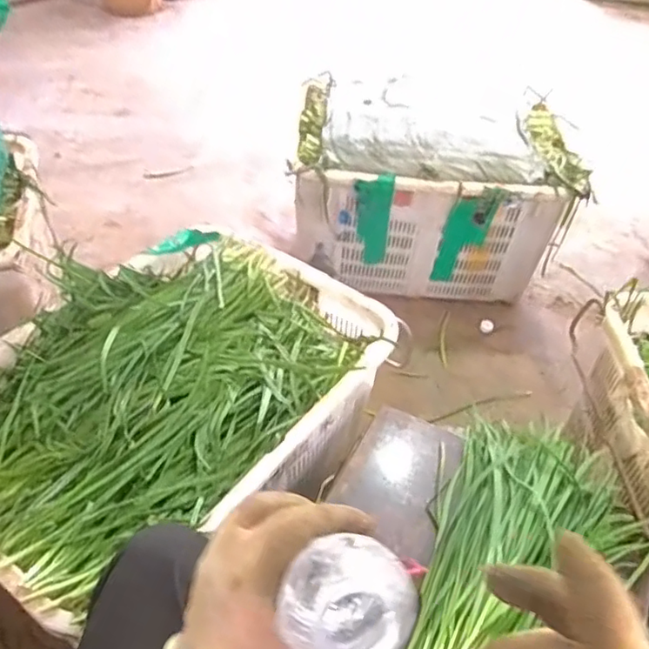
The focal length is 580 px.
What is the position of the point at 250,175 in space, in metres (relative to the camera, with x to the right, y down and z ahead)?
(-0.262, -0.518, 2.159)

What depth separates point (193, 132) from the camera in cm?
246.1

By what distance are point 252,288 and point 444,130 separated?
671 mm

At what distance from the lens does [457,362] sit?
4.654 feet

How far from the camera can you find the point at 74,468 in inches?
30.51

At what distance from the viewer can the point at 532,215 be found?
4.513ft

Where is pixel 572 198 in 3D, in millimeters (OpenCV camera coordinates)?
(548, -269, 1325)

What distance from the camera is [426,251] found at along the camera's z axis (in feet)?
4.791

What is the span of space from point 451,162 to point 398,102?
266 millimetres

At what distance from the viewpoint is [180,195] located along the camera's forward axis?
2048 millimetres

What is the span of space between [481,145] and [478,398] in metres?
0.570

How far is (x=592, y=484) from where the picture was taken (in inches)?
32.25

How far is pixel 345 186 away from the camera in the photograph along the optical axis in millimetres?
1360

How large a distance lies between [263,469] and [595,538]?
1.549 ft

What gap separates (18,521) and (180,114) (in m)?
2.216

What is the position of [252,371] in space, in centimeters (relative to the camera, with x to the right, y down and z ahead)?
(-11.3, 7.7, 91.3)

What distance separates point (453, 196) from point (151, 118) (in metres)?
1.687

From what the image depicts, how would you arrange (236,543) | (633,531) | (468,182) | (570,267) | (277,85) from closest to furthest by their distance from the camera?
(236,543) < (633,531) < (468,182) < (570,267) < (277,85)

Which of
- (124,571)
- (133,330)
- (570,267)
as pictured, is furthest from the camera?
(570,267)

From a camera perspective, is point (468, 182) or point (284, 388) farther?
point (468, 182)

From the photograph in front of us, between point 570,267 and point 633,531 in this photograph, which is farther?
point 570,267

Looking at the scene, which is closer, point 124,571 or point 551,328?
point 124,571

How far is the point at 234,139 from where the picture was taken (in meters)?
2.390
